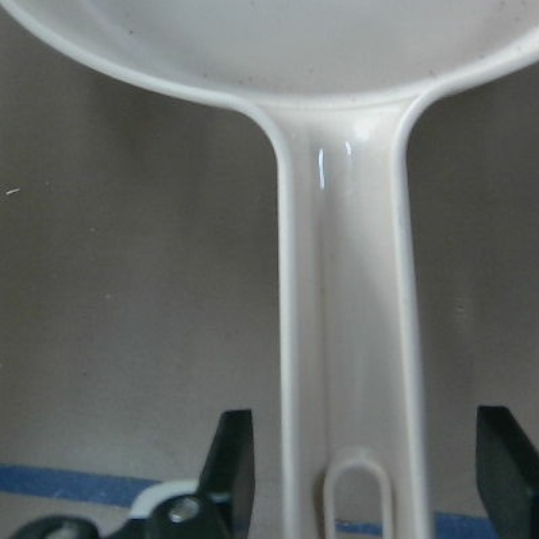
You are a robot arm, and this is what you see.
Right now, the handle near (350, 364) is 3.8 cm from the gripper tips.
